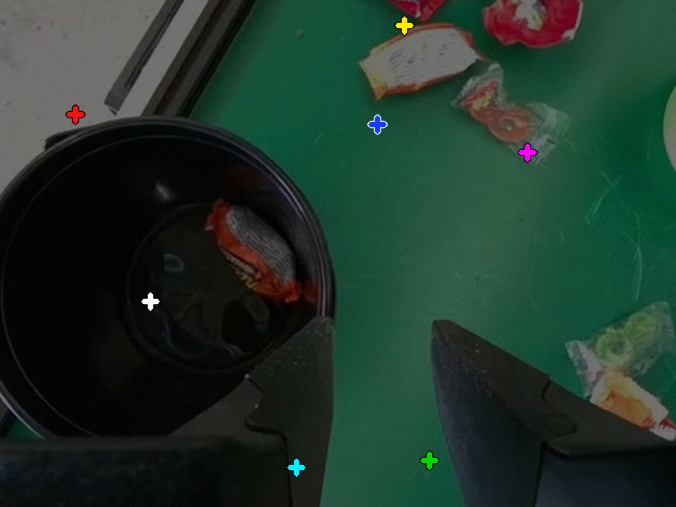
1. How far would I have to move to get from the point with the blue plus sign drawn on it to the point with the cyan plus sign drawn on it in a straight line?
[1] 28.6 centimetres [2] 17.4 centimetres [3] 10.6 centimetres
1
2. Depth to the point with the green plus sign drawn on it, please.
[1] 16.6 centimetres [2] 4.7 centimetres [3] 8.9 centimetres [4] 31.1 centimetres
4
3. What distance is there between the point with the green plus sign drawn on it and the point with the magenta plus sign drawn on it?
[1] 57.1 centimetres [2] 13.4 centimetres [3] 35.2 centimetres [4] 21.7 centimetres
4
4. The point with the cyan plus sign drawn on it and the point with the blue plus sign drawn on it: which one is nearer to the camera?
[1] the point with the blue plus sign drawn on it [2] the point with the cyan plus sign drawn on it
2
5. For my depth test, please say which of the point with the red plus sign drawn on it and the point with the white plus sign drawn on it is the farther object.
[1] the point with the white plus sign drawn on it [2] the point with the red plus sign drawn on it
2
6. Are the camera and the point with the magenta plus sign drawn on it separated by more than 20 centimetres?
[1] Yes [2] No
1
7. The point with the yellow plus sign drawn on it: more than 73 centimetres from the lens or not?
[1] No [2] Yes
1
